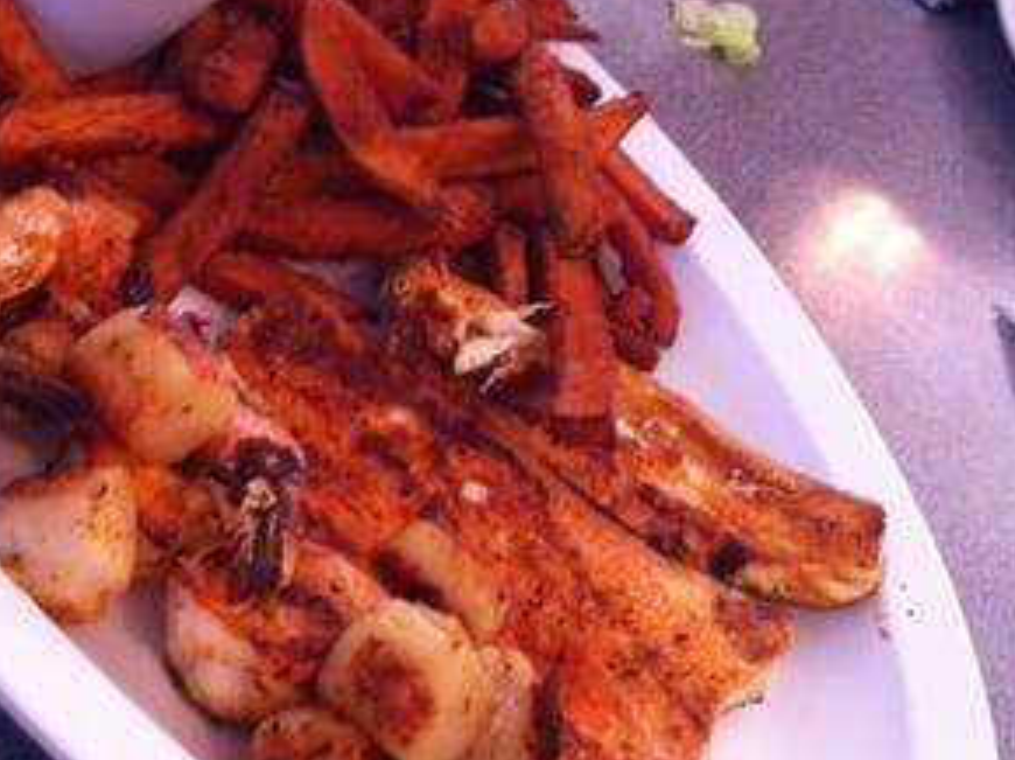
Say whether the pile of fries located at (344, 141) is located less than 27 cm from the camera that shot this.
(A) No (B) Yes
(A)

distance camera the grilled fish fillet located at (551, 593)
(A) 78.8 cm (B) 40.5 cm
(B)

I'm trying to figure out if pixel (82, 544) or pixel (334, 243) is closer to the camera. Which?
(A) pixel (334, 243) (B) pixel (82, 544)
(B)

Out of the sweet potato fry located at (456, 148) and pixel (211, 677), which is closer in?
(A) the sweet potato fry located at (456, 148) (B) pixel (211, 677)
(B)

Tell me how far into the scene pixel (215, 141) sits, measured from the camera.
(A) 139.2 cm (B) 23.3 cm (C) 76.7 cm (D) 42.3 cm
(D)

